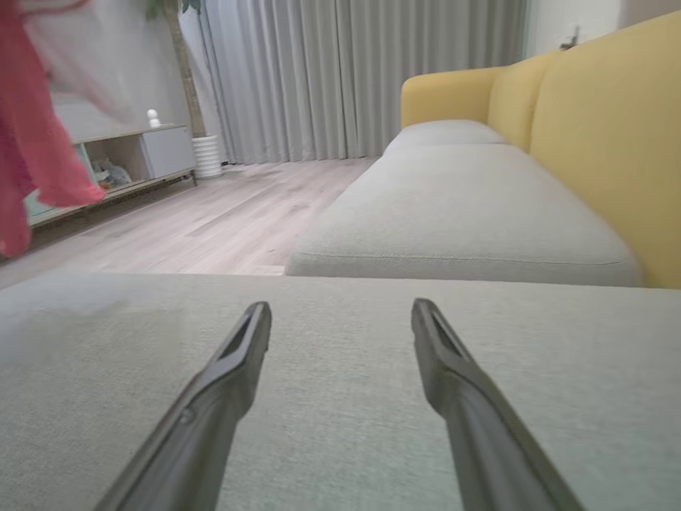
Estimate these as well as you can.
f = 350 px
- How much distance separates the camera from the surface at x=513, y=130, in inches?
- 62.3 in
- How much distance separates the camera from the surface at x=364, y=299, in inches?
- 13.6 in
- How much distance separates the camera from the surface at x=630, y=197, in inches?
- 23.9 in
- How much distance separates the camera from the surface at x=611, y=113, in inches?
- 28.2 in
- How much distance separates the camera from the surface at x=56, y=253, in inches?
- 68.6 in
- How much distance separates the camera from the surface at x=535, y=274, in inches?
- 19.3 in
